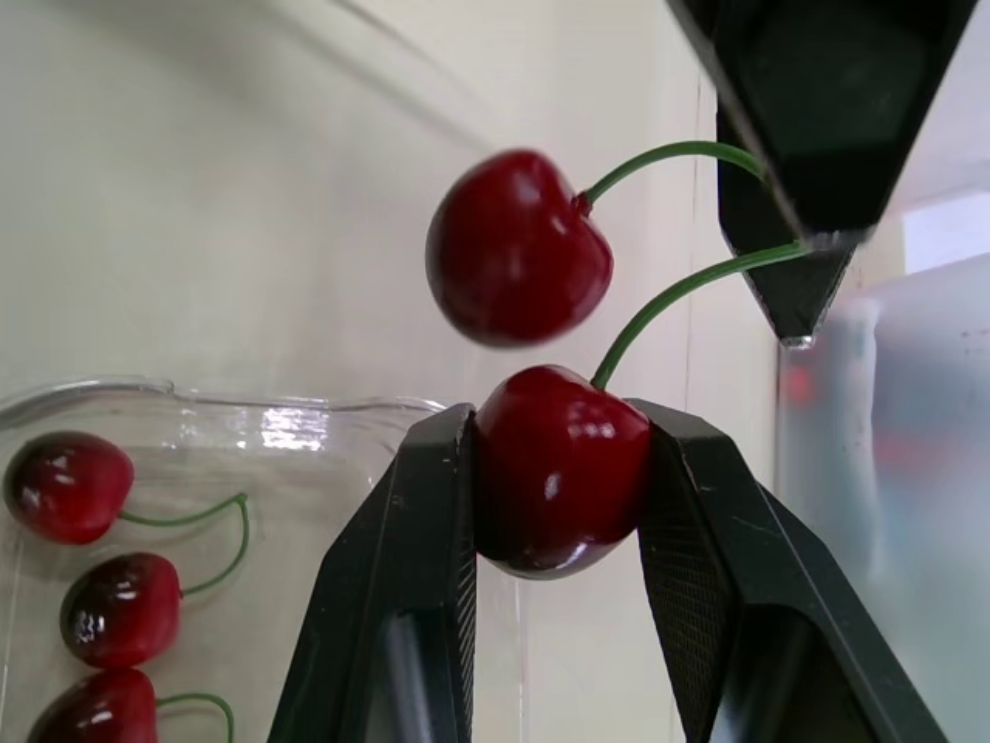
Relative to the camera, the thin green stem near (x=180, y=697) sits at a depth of 0.19 metres.
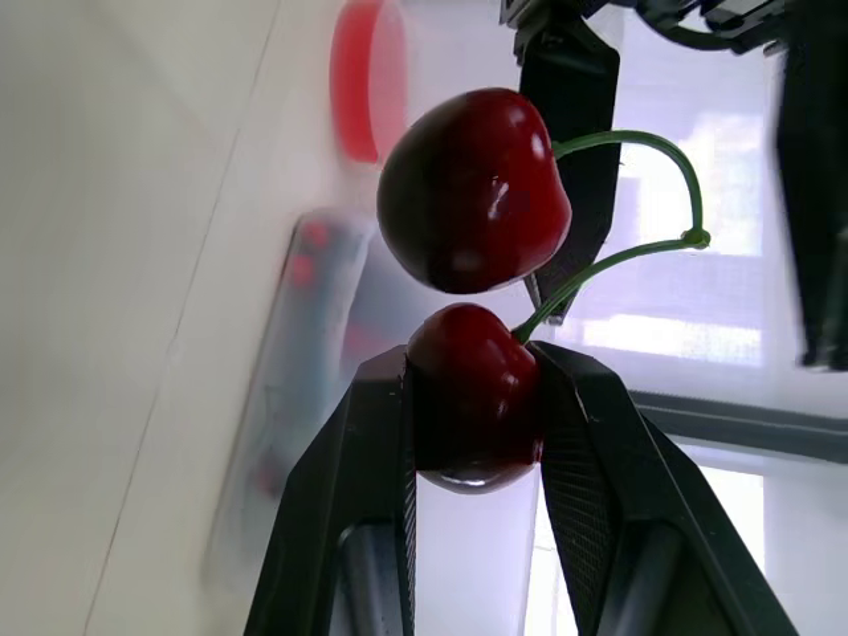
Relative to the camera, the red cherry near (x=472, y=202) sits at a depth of 0.08 metres.
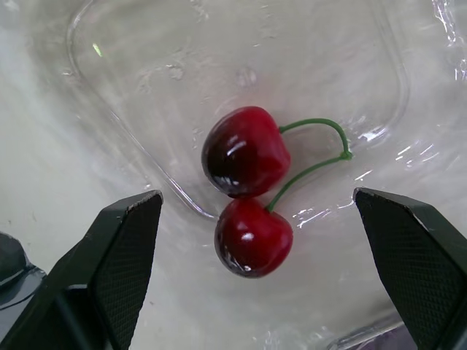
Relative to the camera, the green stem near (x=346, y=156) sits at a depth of 0.12 metres.
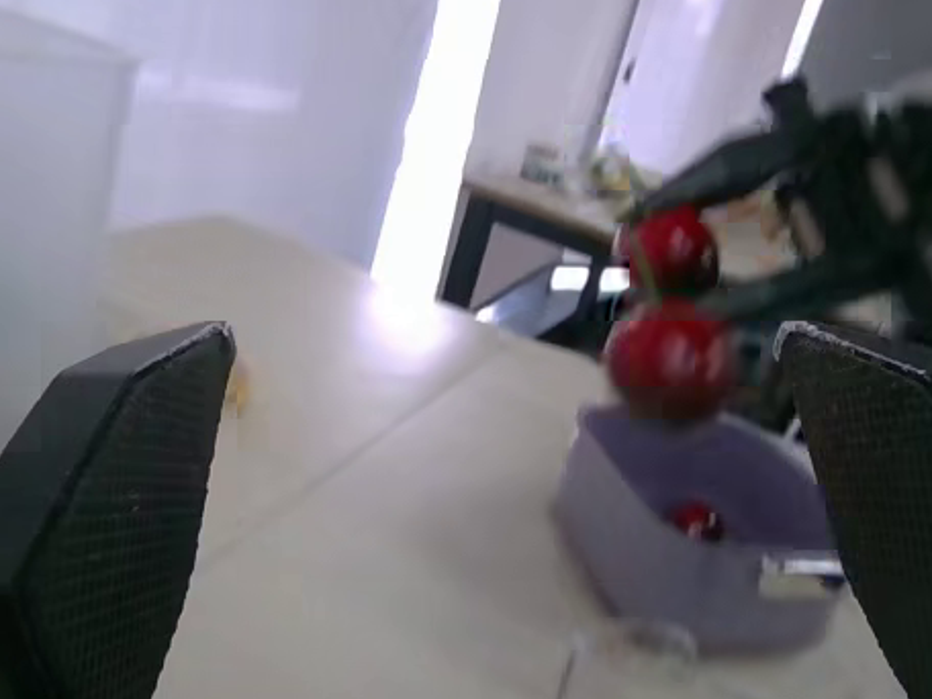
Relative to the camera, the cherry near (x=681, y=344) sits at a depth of 0.21 metres.
